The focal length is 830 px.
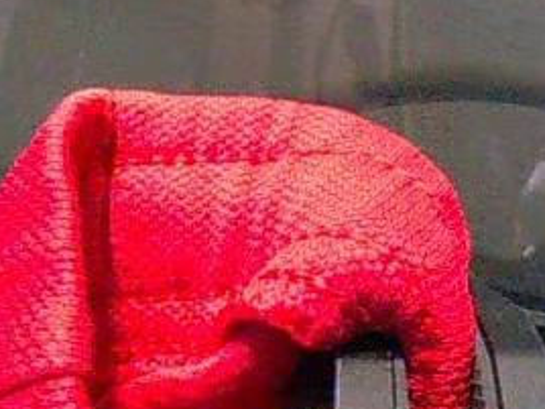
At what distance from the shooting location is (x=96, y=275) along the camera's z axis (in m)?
0.099

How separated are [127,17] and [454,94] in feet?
0.479

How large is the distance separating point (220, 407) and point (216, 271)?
16 mm

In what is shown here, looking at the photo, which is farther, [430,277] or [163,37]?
[163,37]

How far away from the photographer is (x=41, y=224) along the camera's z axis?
9.2 centimetres

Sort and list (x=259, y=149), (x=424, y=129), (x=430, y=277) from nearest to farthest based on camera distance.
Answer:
(x=430, y=277) < (x=259, y=149) < (x=424, y=129)

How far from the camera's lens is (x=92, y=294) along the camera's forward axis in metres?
0.099

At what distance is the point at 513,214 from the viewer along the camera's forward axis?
0.286 metres

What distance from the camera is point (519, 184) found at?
283 millimetres

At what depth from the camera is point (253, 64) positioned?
1.071 ft

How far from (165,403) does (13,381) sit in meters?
0.016

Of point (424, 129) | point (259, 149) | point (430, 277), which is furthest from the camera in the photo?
point (424, 129)

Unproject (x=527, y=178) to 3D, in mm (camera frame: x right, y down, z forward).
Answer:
(90, -9, 281)

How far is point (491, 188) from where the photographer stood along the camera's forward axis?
288mm

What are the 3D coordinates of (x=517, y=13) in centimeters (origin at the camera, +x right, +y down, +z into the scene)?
(8.4, -6.5, 27.2)

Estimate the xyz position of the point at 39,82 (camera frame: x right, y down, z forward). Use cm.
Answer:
(-10.4, -5.5, 37.7)

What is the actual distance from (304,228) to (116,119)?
0.029 meters

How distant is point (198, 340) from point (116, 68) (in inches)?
10.97

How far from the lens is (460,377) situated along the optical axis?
0.264ft

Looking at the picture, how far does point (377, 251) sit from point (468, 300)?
0.039ft

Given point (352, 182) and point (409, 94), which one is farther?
point (409, 94)

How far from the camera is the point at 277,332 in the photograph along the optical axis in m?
0.081
